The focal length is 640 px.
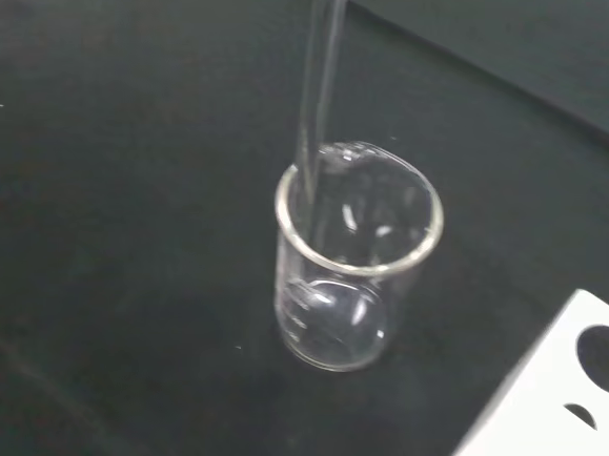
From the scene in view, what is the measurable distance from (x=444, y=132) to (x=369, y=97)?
0.059 metres

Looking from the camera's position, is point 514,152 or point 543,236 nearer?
point 543,236

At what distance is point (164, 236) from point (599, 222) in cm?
26.5

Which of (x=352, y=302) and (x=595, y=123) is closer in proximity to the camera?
(x=352, y=302)

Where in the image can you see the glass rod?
(319, 85)

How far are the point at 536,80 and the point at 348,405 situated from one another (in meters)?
0.300

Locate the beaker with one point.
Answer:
[358,268]

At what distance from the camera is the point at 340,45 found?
0.485 meters

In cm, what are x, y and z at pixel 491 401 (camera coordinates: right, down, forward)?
(9.2, 8.6, 31.7)

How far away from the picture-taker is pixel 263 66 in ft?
1.516

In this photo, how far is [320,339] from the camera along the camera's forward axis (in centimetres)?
30.1

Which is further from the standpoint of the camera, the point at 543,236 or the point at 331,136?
the point at 331,136

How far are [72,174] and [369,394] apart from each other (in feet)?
0.705

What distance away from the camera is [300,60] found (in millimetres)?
470

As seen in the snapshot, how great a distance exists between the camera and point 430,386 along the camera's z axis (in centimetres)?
32.3

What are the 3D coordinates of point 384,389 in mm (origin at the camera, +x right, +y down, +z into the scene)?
(40, 80, 320)

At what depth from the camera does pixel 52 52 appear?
17.73 inches

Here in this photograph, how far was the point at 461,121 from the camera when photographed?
445 millimetres

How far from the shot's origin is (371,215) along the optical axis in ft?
0.977
